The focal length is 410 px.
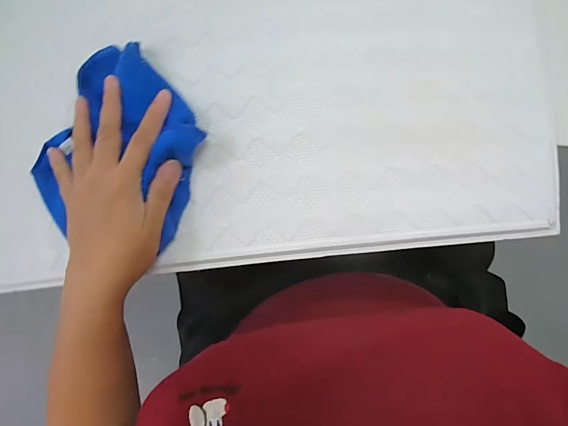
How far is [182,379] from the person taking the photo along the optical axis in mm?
235

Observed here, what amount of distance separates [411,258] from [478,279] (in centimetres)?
10.5

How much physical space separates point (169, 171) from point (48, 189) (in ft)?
0.402

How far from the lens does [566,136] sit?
272 millimetres

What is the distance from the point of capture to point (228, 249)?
12.04 inches

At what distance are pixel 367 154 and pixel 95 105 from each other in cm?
21.3

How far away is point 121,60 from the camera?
0.942 ft

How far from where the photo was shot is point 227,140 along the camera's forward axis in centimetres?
30.0

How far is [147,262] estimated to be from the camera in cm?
28.6

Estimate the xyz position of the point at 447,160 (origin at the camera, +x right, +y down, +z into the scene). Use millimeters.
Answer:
(119, -41, 285)

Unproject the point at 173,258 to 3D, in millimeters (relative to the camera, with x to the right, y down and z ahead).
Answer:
(-88, 34, 312)

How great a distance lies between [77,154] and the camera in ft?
0.939

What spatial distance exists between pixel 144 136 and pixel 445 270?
0.369m

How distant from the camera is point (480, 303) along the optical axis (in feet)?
1.517

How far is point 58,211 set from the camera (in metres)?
0.309

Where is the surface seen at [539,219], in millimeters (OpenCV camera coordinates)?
(199, 0, 277)
